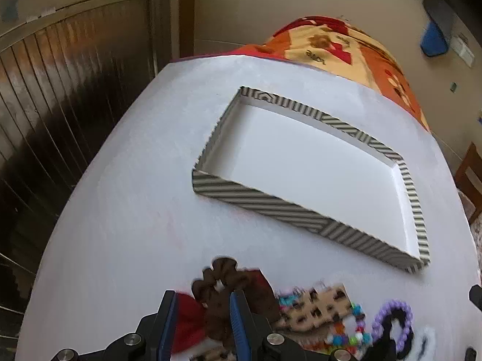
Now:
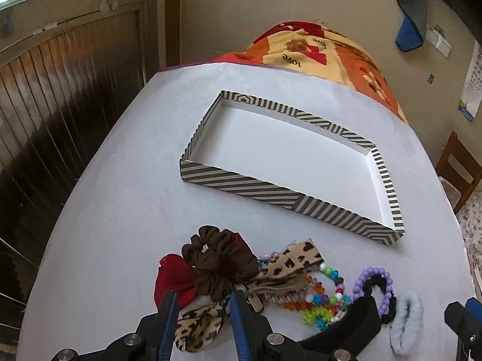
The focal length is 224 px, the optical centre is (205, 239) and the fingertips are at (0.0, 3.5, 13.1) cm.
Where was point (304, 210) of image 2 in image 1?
[331, 235]
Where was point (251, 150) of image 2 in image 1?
[273, 159]
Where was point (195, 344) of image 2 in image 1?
out of view
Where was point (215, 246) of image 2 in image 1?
[232, 287]
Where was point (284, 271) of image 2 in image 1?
[309, 321]
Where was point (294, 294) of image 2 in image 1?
[314, 337]
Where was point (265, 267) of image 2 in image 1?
[286, 310]
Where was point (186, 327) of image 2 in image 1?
out of view
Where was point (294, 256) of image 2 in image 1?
[322, 305]
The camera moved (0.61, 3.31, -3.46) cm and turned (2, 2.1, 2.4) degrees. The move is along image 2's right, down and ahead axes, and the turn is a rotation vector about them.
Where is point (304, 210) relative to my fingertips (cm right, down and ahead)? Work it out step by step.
Same point in image 1: (331, 235)
Lens distortion: large, but it has little effect on this depth
With the camera's turn undone = (331, 235) rotated by (-2, -2.1, -2.4) degrees = (320, 238)
Shift in y = 238 - 210 = 28 px
Pixels from centre = 238 - 239 = -1 px
Depth = (focal length * move down - pixels from centre * move ahead) / shift = (224 * 3.31 - (-1) * (-3.46)) / 28 = (741.44 - 3.46) / 28 = 737.98 / 28 = 26.4 cm
Right of the camera ~ 12.7 cm
Down from the camera ~ -3.6 cm
Offset = (right, down, depth) - fingertips = (12.7, -3.6, 26.4) - (0.0, 3.5, 13.1) = (12.7, -7.1, 13.3) cm
Is that point where the fingertips would close? no
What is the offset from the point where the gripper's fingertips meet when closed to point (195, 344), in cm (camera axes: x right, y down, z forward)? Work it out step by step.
Same point in image 1: out of view, so can't triangulate
Depth ~ 14.6 cm
Right of the camera ~ -0.6 cm
Down from the camera ~ 7.5 cm
Offset = (right, down, depth) - fingertips = (-0.6, 7.5, 14.6) - (0.0, 3.5, 13.1) = (-0.6, 4.0, 1.5) cm
Is that point where the fingertips would close? no
